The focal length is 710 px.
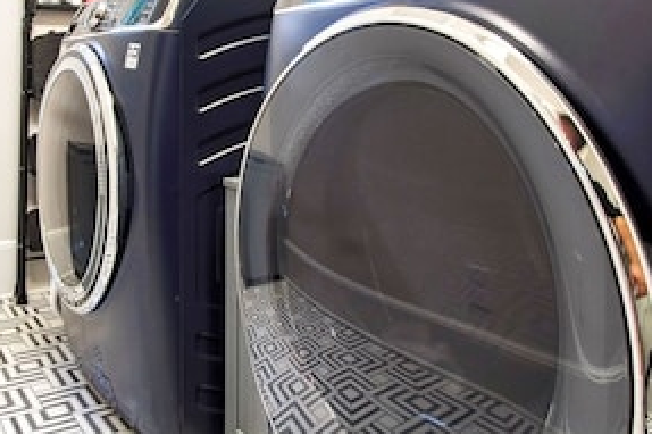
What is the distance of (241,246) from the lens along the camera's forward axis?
1086 mm

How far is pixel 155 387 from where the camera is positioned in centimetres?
149

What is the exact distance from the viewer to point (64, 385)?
6.26 feet

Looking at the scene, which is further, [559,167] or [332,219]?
[332,219]

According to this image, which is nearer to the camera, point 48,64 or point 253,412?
point 253,412

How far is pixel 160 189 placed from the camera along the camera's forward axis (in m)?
1.40

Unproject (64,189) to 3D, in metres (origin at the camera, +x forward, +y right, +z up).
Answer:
(1.81, -0.68, 0.07)

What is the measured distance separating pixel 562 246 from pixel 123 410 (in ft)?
4.12

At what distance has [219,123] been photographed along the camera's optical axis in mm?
1444

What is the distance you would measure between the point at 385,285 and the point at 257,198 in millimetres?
256

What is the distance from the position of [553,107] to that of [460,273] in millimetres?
241

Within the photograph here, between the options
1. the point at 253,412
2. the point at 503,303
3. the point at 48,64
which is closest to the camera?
the point at 503,303

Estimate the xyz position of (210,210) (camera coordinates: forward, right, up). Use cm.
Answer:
(146, -24, 2)

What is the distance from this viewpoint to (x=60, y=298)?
182cm

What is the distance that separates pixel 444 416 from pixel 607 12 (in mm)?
458

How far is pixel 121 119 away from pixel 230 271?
0.40 m

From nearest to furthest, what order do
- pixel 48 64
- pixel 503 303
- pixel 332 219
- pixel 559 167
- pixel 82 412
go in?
pixel 559 167
pixel 503 303
pixel 332 219
pixel 82 412
pixel 48 64

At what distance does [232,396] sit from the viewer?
1.49 metres

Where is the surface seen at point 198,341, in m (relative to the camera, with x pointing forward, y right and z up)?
(1.48, -0.27, -0.25)

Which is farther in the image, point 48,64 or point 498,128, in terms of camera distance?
point 48,64

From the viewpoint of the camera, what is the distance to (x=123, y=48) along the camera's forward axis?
147cm

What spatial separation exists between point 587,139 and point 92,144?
1274 mm

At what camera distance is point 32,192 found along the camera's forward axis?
2.63 meters
